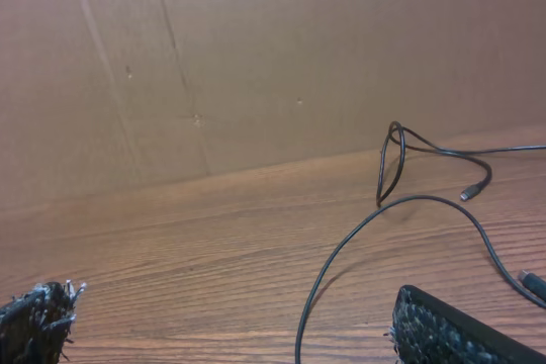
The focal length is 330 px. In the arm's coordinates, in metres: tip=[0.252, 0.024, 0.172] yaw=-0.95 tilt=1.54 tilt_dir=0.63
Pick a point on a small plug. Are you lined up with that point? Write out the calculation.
Small plug: at (534, 283)
Going straight down, the gripper lands: below the picture
Offset right in the picture ≈ 0.213 m
Offset up in the picture ≈ 0.136 m
Picture right, in the arm's axes = (cos(yaw), sin(yaw)) = (cos(-0.95), sin(-0.95)) = (0.582, -0.813)
Picture up, in the arm's axes = (-sin(yaw), cos(yaw)) = (0.813, 0.582)
Move = offset right · picture right + offset up · picture up = 0.213 · (0.582, -0.813) + 0.136 · (0.813, 0.582) = (0.235, -0.094) m
Goal = tip + move = (0.252, 0.024) + (0.235, -0.094) = (0.487, -0.070) m
Distance to move = √(0.235² + (-0.094)²) = 0.253 m
Lined up (within 0.02 m)? 0.253 ≥ 0.02, so no
